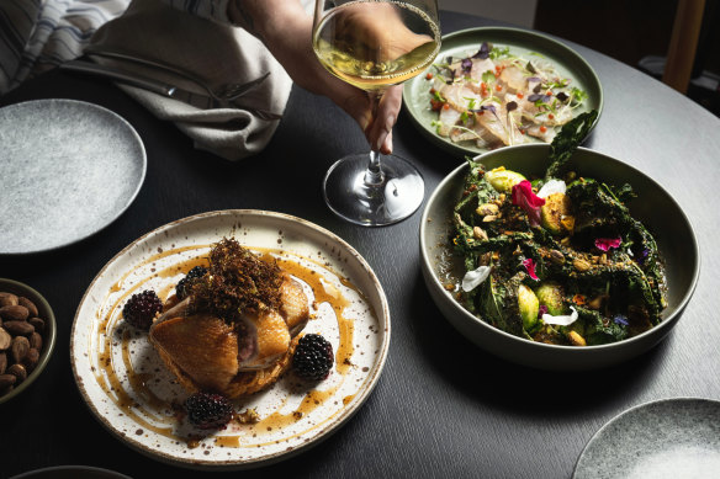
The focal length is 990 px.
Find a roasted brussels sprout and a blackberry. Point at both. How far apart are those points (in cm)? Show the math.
Roasted brussels sprout: pixel (528, 307), depth ≈ 72.9 cm
Blackberry: pixel (313, 357), depth ≈ 71.5 cm
Gap across the image ≈ 16.1 cm
Depth gap = 72.9 − 71.5 = 1.4 cm
Distance = √(gap across the image² + depth gap²) = √(16.1² + 1.4²) = 16.2 cm
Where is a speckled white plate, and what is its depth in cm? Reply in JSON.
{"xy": [278, 408], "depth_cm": 71.3}
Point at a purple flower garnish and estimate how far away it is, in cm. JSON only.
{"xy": [528, 201], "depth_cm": 78.5}
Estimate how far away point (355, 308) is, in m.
0.77
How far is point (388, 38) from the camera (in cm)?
75.6
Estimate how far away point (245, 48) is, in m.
0.94
